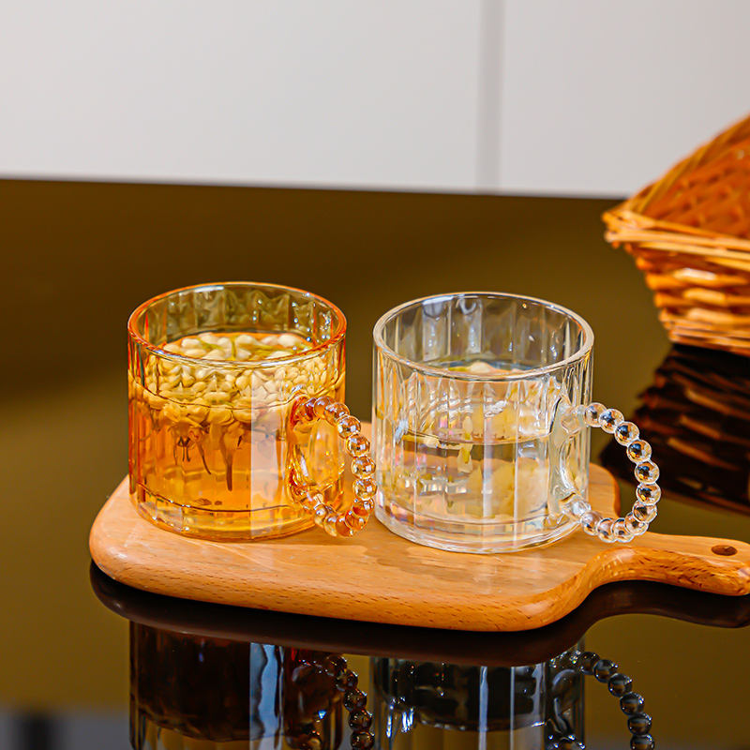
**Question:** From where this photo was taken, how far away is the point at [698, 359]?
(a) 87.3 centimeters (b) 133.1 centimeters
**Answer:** a

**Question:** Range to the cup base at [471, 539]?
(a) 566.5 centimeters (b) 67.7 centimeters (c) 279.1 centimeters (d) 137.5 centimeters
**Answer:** b

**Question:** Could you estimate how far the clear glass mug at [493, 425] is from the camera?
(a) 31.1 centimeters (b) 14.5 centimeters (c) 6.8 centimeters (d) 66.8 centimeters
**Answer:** d

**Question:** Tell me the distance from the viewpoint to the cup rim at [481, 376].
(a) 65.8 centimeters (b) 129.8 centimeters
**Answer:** a

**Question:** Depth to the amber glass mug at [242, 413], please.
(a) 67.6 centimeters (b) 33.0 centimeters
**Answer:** a

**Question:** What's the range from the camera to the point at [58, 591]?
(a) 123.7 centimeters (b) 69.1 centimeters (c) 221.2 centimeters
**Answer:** b

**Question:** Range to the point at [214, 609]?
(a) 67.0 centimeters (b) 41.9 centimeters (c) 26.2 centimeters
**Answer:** a

